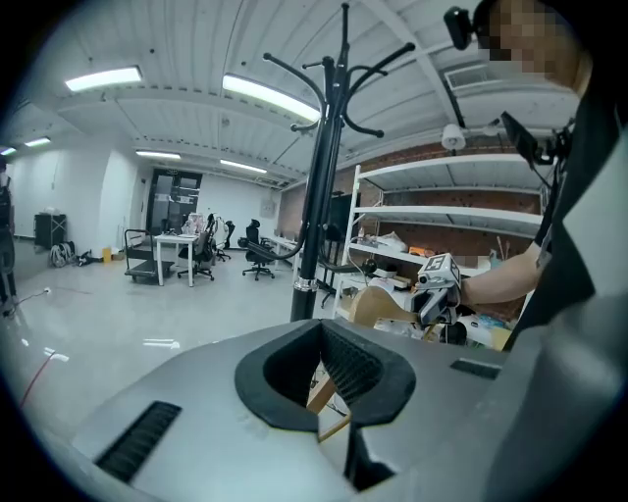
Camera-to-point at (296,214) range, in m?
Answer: It's about 4.24 m away.
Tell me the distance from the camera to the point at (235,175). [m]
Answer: It's roughly 4.20 m from the lens.
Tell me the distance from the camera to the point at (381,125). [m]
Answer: Looks like 1.75 m.
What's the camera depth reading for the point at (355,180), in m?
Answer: It's about 1.67 m away.
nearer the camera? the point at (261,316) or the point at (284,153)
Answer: Closer: the point at (261,316)
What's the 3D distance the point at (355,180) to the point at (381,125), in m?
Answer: Estimated: 1.15 m.
